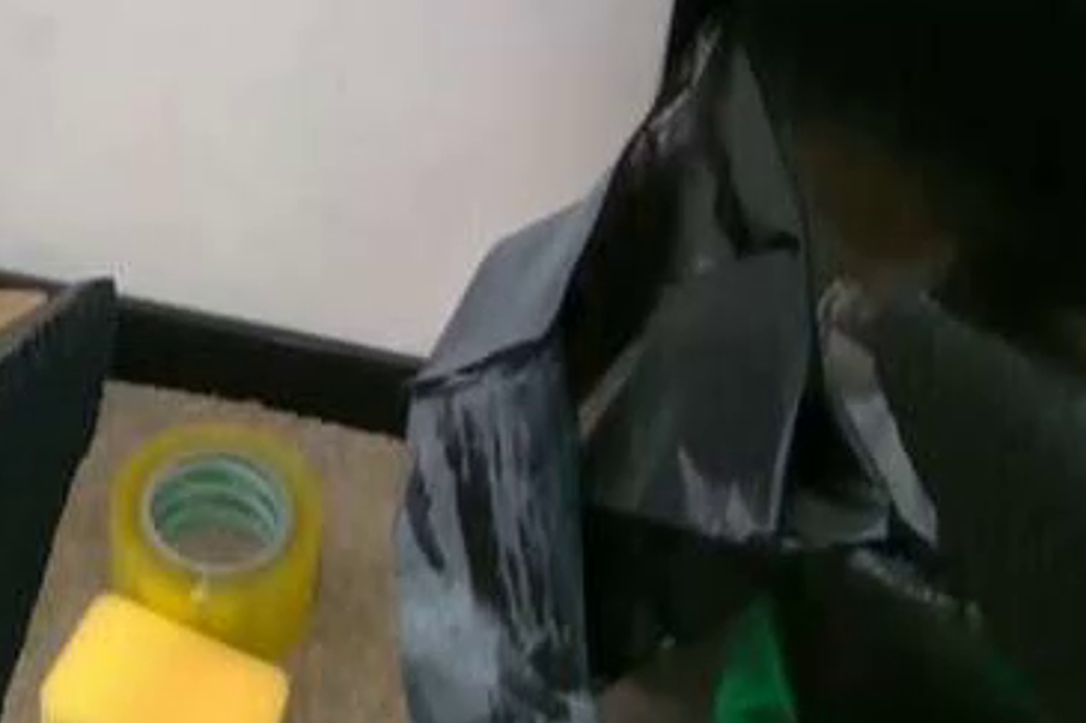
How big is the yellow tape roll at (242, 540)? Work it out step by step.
Actual span ≈ 11.8 cm
Endpoints: (110, 507), (315, 559)
Span in pixels = sqrt((315 - 110)^2 + (559 - 507)^2) = 211 px
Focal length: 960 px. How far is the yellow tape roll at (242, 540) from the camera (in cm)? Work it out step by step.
Depth = focal length * actual span / span in pixels = 960 * 11.8 / 211 = 53.7 cm
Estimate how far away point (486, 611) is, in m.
0.27
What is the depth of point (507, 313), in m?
0.28
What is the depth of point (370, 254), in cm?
64.9
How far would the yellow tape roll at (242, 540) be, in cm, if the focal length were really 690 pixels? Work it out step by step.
Depth = focal length * actual span / span in pixels = 690 * 11.8 / 211 = 38.6 cm
